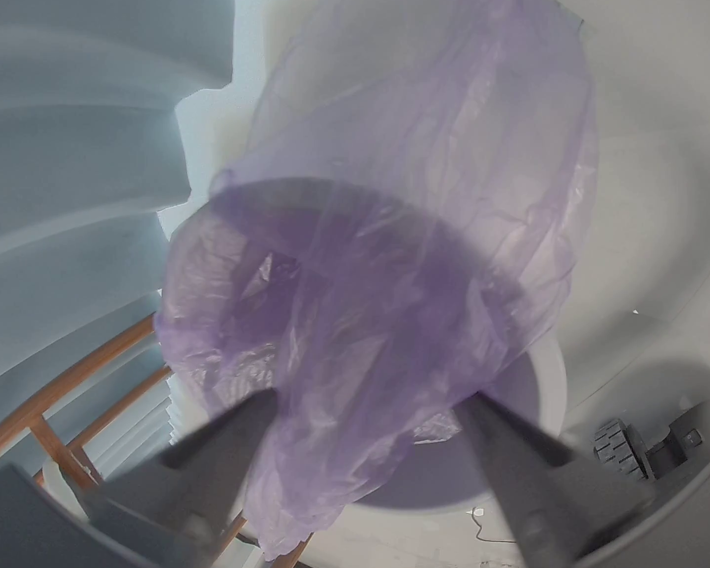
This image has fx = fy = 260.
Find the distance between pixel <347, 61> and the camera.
25.2 cm.
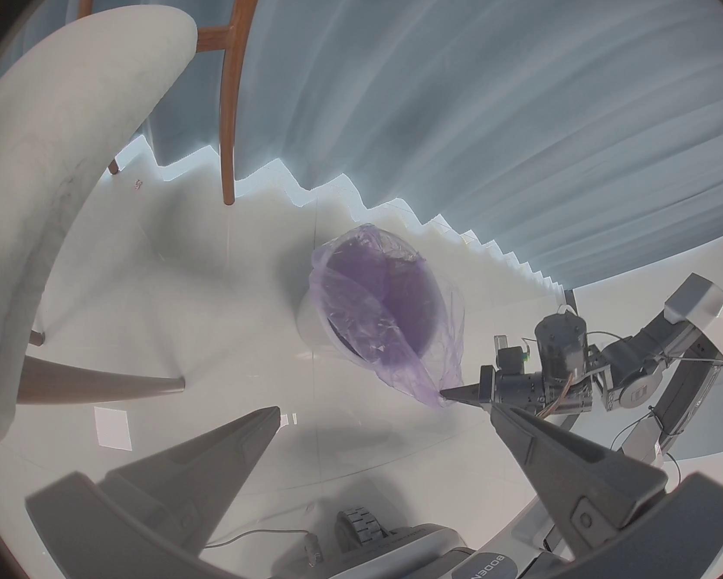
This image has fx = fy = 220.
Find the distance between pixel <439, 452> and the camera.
56.4 cm.
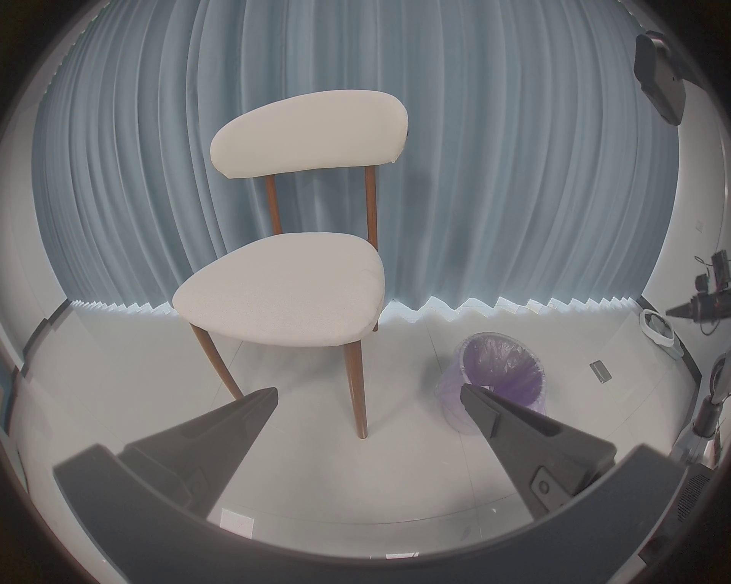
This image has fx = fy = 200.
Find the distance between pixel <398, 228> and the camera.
71.3 cm.
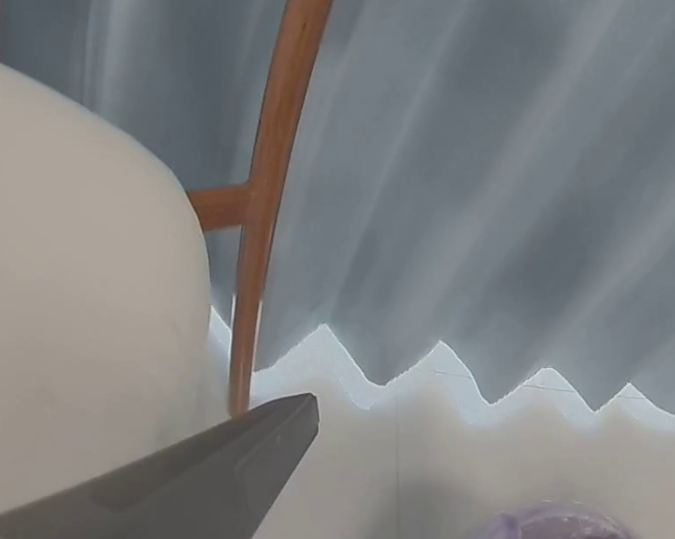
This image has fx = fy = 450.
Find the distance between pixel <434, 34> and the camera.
38.3 cm.
